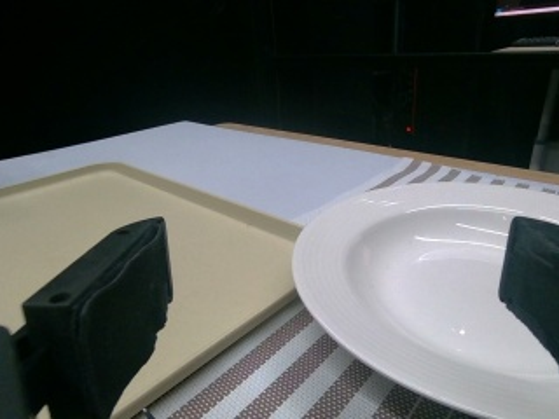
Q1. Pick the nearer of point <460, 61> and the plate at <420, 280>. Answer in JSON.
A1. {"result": "plate at <420, 280>"}

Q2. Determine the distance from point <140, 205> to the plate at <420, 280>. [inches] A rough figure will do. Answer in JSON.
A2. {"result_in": 11}

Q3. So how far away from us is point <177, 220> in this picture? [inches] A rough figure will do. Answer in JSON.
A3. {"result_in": 13}

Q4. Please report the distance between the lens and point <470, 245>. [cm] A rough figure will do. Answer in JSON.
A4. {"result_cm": 25}

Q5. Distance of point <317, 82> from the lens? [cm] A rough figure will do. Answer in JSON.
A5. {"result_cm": 168}

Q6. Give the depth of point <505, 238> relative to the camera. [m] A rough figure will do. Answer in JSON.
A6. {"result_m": 0.25}

